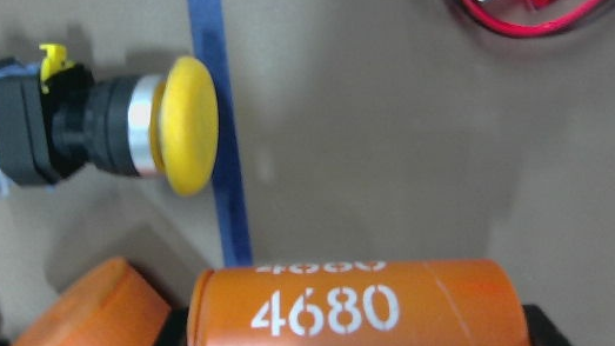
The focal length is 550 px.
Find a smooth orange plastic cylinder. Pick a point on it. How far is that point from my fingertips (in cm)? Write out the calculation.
Where the fingertips would meet: pixel (350, 322), depth: about 16.0 cm
Smooth orange plastic cylinder: pixel (342, 333), depth: about 11.8 cm
Forward = object depth - fingertip depth = 11.8 - 16.0 = -4.2 cm
Right of the fingertips: about -0.5 cm
Down from the fingertips: about -1.3 cm
Distance = sqrt(forward^2 + right^2 + down^2) = sqrt((-4.2)^2 + (-0.5)^2 + (-1.3)^2) = 4.4 cm
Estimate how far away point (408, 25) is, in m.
0.17
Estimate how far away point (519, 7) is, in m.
0.16
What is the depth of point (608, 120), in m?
0.18
